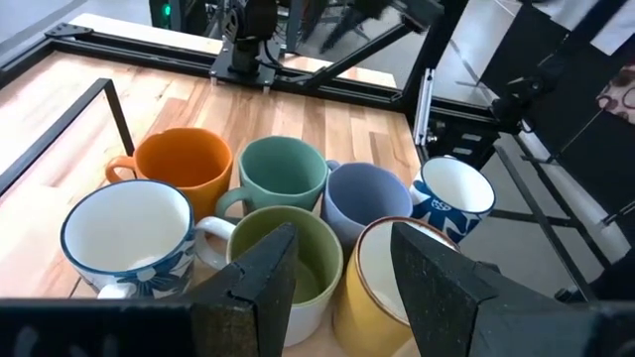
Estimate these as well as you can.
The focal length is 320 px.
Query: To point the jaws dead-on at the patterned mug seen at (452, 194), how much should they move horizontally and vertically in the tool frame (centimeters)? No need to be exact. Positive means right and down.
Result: [13, 7]
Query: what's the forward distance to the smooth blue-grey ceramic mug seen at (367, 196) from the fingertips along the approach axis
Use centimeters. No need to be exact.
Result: 24
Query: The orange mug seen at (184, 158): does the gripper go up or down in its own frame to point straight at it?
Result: down
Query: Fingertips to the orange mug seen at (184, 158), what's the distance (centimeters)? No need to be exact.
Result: 28
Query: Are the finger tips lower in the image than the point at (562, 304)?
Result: no
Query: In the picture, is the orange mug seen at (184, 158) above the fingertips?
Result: yes
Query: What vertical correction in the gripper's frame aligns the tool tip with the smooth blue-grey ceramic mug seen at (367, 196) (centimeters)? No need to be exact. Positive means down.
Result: 9
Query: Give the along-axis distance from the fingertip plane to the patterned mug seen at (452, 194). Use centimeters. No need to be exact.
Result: 21
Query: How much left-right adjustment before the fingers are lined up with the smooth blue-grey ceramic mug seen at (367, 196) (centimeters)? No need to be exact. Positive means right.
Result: 4
